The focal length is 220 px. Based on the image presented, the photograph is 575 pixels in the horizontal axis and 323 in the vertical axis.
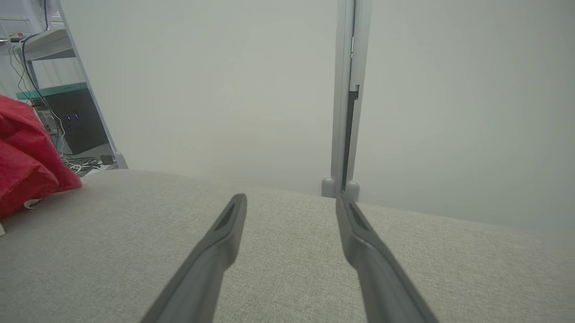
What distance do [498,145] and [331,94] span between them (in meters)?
0.398

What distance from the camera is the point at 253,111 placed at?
2.213 ft

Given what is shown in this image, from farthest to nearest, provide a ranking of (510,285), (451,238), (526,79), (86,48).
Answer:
(86,48) → (526,79) → (451,238) → (510,285)

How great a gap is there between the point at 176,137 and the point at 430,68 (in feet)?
2.689

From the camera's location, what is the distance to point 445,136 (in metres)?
0.511

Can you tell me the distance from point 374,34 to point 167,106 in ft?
2.277

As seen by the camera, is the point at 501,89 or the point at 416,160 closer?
the point at 501,89

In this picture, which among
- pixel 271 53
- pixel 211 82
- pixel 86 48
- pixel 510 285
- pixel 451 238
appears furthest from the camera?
pixel 86 48

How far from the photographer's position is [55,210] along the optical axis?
1.189ft

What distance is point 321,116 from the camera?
60.7 centimetres

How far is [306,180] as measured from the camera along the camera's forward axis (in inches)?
28.14

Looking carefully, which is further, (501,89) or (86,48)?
(86,48)

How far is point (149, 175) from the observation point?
19.51 inches

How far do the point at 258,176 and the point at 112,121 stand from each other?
0.703 meters

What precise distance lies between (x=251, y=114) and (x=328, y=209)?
45.6cm

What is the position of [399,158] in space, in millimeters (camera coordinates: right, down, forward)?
(297, -52, 574)

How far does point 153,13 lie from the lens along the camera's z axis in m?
0.649

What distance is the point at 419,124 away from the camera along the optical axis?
0.522 meters

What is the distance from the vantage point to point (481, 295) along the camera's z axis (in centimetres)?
19.2

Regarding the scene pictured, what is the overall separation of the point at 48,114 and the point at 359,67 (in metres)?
2.033

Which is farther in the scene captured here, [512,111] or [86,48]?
[86,48]

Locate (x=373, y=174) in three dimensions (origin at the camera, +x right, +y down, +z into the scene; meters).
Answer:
(0.246, -0.012, 0.620)

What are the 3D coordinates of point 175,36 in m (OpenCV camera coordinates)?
(-0.329, -0.427, 0.658)
